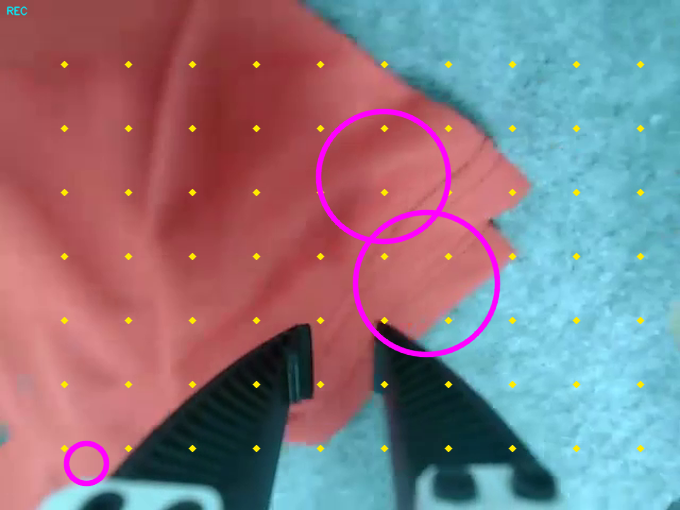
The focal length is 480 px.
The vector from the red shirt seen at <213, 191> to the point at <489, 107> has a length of 78 mm.
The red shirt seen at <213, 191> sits 137 mm from the camera.
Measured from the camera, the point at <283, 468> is 178 mm away.
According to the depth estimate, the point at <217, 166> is 134 mm from the camera.
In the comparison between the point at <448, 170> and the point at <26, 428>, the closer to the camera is the point at <448, 170>.
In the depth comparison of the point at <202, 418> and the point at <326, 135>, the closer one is the point at <202, 418>.
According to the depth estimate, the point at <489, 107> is 123 mm from the camera.
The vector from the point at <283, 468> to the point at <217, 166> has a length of 113 mm.
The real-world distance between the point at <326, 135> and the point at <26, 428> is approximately 145 mm.
